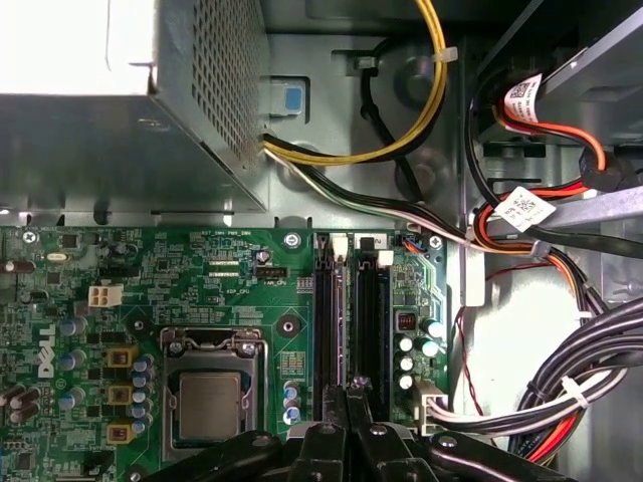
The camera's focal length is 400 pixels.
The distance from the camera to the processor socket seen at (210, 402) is 193 millimeters.
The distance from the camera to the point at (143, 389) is 194 millimeters.
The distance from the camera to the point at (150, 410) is 195 millimeters.
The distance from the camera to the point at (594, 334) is 149 millimeters.
